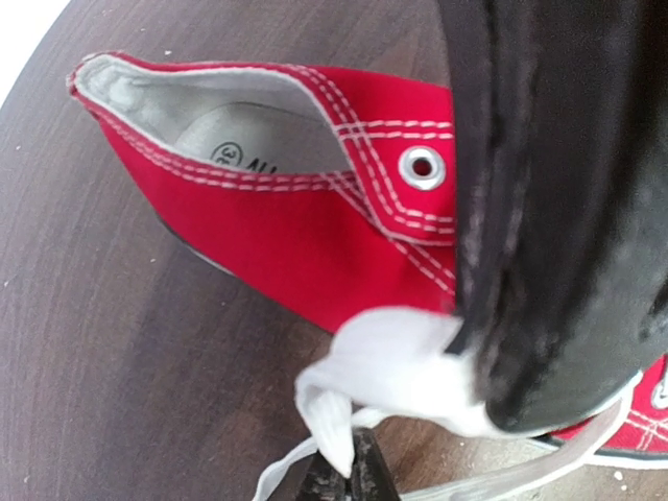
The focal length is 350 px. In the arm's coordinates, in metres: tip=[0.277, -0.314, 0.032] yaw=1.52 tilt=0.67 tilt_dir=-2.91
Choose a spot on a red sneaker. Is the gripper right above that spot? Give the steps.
Red sneaker: at (305, 177)
Where the gripper would land: (360, 426)
Gap right in the picture ≈ -0.001 m
Gap up in the picture ≈ 0.065 m
Picture right, in the arm's axes = (cos(yaw), sin(yaw)) = (cos(1.52), sin(1.52)) = (0.051, 0.999)
Picture up, in the arm's axes = (-sin(yaw), cos(yaw)) = (-0.999, 0.051)
Move = gap right · picture right + gap up · picture up = -0.001 · (0.051, 0.999) + 0.065 · (-0.999, 0.051) = (-0.065, 0.002) m
Target = tip + move = (0.277, -0.314) + (-0.065, 0.002) = (0.212, -0.312) m
Length of the move = √((-0.065)² + 0.002²) = 0.065 m
Lined up (within 0.02 m)? 0.065 ≥ 0.02, so no
